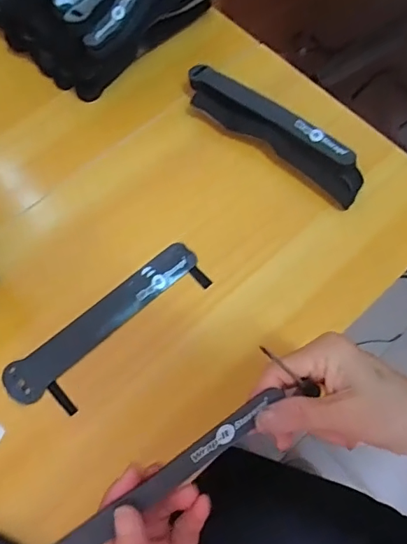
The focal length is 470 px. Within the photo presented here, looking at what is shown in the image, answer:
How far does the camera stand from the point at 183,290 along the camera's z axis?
0.433 m

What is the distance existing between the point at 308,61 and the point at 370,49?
205 mm

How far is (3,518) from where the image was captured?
1.184ft

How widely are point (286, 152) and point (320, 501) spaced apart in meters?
0.367

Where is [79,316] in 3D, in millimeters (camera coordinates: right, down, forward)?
(-114, 41, 428)

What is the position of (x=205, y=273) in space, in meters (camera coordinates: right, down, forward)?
(0.002, 0.001, 0.439)

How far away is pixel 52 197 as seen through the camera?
1.572 ft

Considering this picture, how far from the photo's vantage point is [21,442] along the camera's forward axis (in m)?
0.388

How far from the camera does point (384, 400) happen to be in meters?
0.268

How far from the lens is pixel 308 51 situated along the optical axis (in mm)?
1267

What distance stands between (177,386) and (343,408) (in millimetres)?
164

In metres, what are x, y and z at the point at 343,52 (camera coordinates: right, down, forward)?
(0.365, -0.571, 1.207)

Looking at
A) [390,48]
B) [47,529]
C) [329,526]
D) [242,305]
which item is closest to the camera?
[47,529]

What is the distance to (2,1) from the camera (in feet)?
1.624

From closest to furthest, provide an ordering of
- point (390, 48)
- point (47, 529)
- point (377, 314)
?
point (47, 529), point (377, 314), point (390, 48)

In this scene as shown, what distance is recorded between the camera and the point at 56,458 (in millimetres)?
382

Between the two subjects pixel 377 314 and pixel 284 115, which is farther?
pixel 377 314

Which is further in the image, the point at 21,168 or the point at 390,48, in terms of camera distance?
the point at 390,48

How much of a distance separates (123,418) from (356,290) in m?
0.240

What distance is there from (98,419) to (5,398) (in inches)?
3.29

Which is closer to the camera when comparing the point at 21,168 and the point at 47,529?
the point at 47,529

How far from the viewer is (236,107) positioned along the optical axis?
0.479 metres

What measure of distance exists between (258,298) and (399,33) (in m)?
0.917
